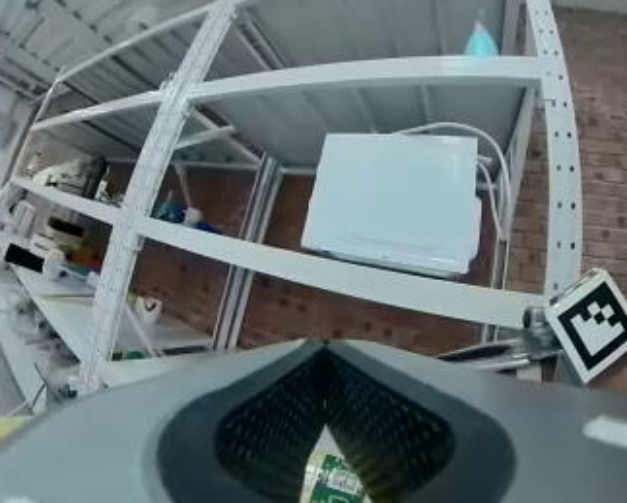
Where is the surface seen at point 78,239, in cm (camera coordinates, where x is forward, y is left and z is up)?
(182.6, 171.6, 2.2)

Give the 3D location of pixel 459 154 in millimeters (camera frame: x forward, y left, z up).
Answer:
(449, -251, 160)

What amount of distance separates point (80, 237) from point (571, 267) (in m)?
2.575

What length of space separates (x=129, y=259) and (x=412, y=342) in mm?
945

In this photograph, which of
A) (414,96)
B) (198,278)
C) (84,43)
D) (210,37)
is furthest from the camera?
(84,43)

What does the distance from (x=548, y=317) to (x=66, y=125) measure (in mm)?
2112

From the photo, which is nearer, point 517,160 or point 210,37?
point 517,160

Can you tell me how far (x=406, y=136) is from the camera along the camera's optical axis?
0.490 m

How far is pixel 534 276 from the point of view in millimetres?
885

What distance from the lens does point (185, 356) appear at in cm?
98.9

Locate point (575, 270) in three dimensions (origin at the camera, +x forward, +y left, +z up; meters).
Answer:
(0.333, -0.364, -0.042)

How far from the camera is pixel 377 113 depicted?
0.657 m

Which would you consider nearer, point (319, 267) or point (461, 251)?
point (461, 251)

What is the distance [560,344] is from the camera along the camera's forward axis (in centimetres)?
20.9

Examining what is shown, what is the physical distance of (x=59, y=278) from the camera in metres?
1.209

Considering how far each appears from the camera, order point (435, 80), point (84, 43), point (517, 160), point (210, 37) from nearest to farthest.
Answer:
point (435, 80)
point (517, 160)
point (210, 37)
point (84, 43)

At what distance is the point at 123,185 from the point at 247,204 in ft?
3.997

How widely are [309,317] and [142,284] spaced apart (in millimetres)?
1069

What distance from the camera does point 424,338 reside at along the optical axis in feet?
3.308

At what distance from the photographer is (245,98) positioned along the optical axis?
0.715m

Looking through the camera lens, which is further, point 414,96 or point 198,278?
point 198,278

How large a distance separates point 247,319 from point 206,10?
1.279 metres

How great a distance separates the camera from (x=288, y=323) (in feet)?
3.984
